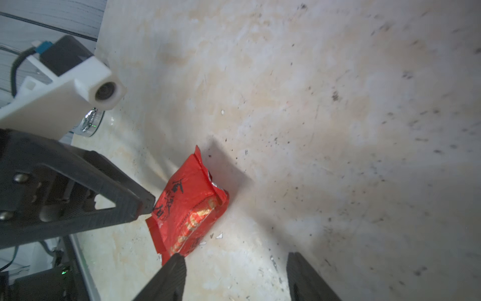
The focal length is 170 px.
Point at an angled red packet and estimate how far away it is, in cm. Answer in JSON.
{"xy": [191, 204], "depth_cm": 13.0}
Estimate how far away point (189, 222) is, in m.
0.129
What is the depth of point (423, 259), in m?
0.079
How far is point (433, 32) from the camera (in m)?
0.085
